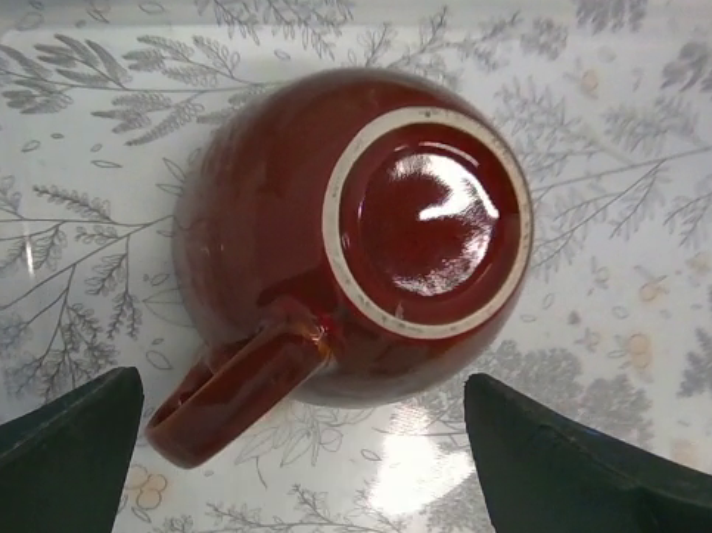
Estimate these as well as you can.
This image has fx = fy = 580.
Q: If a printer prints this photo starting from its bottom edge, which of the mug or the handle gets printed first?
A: the handle
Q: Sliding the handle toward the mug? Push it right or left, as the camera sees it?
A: right
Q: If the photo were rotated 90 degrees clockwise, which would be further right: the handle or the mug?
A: the mug
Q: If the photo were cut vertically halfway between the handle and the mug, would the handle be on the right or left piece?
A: left
